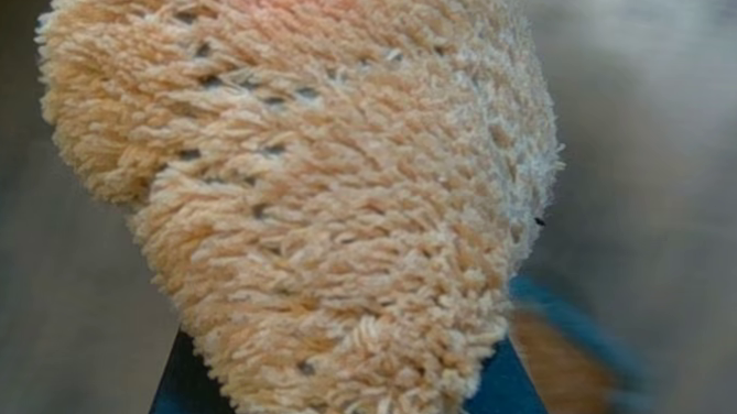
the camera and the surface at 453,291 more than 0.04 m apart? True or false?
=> true
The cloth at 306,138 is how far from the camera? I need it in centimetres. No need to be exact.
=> about 7 cm
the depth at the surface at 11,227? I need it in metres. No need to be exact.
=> about 0.25 m
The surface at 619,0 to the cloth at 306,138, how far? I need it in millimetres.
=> about 119 mm
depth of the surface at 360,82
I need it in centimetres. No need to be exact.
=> about 7 cm
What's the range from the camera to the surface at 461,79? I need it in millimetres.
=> about 76 mm
